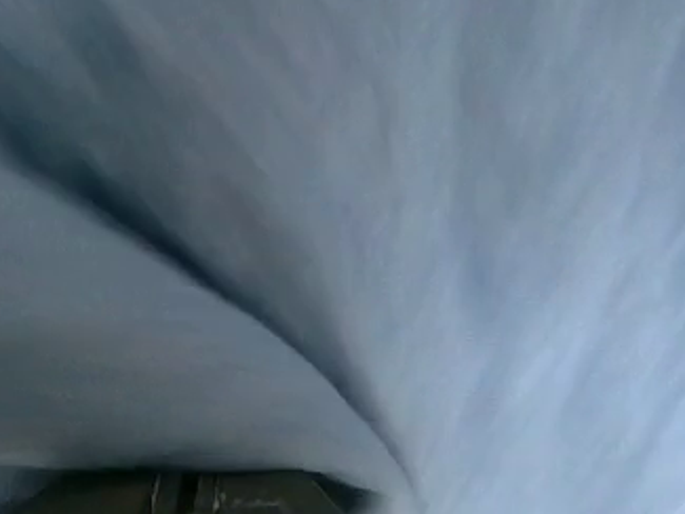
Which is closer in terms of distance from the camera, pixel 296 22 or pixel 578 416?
pixel 296 22

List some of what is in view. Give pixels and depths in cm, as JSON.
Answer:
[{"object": "blue cloth", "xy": [258, 97], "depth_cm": 11.2}]

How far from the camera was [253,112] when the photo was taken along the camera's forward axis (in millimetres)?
113

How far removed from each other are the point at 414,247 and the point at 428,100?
2.6cm

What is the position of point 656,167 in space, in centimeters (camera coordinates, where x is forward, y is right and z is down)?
(15.1, 5.4, -1.5)

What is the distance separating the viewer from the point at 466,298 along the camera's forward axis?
15.3 centimetres

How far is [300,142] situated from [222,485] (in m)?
0.05

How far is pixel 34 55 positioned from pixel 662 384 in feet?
0.50

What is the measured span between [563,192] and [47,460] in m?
0.10

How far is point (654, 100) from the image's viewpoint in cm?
14.2

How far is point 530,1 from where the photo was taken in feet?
0.40

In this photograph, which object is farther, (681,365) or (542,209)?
(681,365)

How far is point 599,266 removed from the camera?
0.529 ft

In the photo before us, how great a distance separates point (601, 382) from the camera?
0.606 feet

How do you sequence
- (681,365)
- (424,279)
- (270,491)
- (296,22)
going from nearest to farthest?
1. (270,491)
2. (296,22)
3. (424,279)
4. (681,365)

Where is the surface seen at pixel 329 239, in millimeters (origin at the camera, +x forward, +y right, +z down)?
(130, -2, -3)

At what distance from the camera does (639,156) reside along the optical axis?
0.487ft

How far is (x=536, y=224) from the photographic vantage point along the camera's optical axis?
0.15 m
